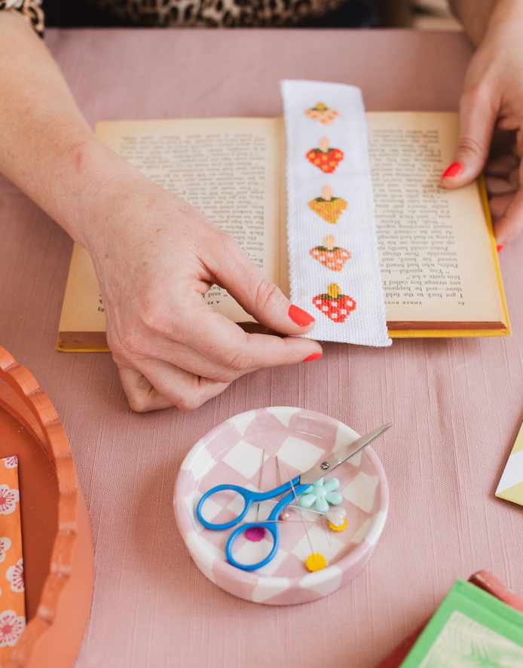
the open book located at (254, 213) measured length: 0.259 m
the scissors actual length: 0.103 m
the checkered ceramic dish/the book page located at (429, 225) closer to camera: the checkered ceramic dish
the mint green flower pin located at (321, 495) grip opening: 0.022 m
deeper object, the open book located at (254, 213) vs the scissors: the open book
